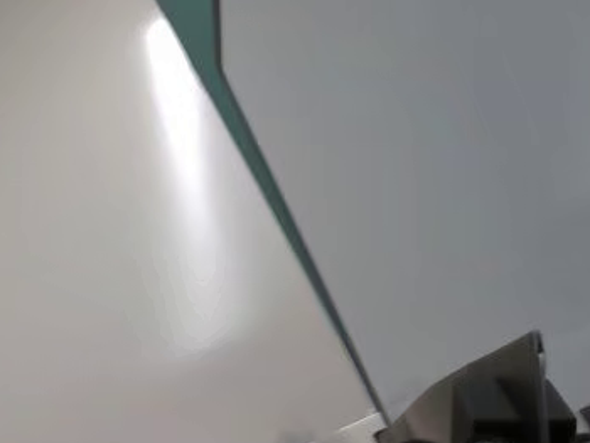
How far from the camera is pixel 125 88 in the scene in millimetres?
1602

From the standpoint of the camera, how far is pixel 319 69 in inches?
31.05

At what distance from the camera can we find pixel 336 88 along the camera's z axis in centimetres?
77.9

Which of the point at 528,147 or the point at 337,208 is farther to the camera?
the point at 337,208

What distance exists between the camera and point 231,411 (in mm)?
1329

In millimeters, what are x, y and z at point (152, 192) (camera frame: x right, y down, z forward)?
(-211, -43, 1504)

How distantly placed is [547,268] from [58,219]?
0.99 m

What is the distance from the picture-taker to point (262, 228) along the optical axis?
1460mm

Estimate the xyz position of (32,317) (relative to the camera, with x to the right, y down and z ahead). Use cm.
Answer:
(-37.0, 13.6, 142.4)

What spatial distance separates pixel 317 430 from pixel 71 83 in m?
0.69

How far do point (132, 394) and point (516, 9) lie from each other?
0.93m

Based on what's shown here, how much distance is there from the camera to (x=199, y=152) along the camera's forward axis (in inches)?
60.31

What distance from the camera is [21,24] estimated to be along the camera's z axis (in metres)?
1.68

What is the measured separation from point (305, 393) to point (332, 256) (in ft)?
1.34

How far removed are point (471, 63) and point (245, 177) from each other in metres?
0.91

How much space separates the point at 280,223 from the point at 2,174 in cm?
43.9

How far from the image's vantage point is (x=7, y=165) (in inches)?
61.06

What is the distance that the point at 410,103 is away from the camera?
703 millimetres

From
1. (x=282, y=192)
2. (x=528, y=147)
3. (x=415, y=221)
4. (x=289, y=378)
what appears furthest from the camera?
(x=289, y=378)

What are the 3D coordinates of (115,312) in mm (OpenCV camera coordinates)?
(-251, 127, 1415)

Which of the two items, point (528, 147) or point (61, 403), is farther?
point (61, 403)

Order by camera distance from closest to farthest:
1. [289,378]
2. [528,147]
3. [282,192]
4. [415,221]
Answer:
1. [528,147]
2. [415,221]
3. [282,192]
4. [289,378]
